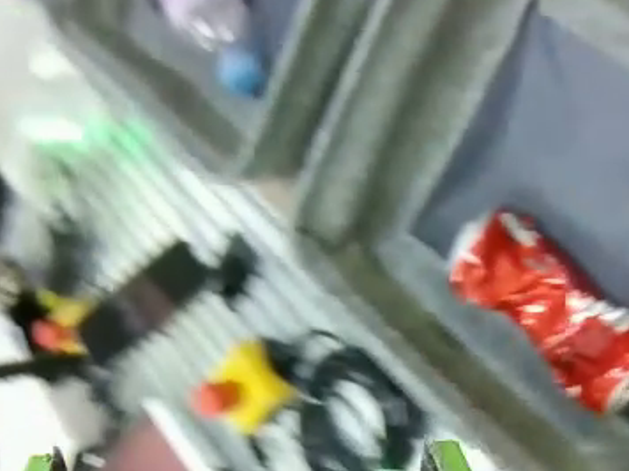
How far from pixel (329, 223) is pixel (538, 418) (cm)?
16.9 cm
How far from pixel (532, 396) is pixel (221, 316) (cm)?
45.5 cm
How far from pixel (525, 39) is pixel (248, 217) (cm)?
42.2 cm
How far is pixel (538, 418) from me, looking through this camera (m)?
0.349 m
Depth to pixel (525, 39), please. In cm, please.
34.1 cm
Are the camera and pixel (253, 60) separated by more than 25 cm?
yes
